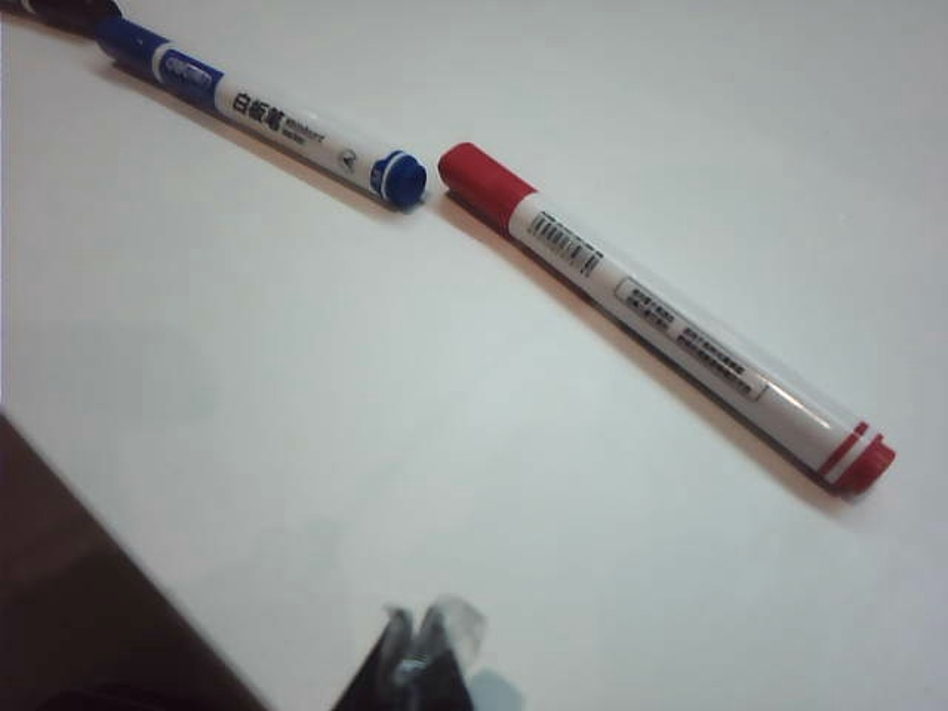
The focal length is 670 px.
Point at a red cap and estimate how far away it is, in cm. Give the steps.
Pixel: (471, 174)
Edges: (467, 202), (496, 163)
Size in pixels = √((496 - 467)² + (202 - 163)²) = 49 px
Physical size ≈ 1.5 cm
Distance from the camera = focal length × physical size / size in pixels = 670 × 1.5 / 49 = 20.5 cm
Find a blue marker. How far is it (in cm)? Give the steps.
Pixel: (379, 169)
Edges: (250, 127), (269, 90)
Size in pixels = √((269 - 250)² + (127 - 90)²) = 42 px
Physical size ≈ 1.4 cm
Distance from the camera = focal length × physical size / size in pixels = 670 × 1.4 / 42 = 22.3 cm
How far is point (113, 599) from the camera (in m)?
0.143
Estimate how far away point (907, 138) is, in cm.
23.6
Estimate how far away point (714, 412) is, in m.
0.172
